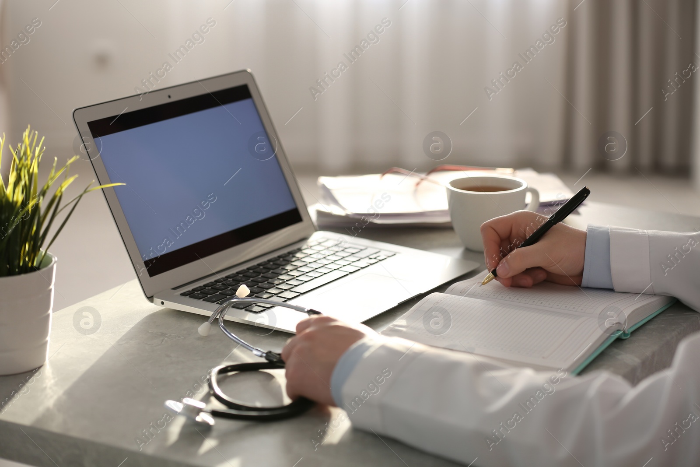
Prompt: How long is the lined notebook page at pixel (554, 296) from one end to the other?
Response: 19.9 cm

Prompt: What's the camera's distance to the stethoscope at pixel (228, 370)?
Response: 75.5 cm

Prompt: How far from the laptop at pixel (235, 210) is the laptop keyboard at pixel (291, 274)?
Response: 10.9 cm

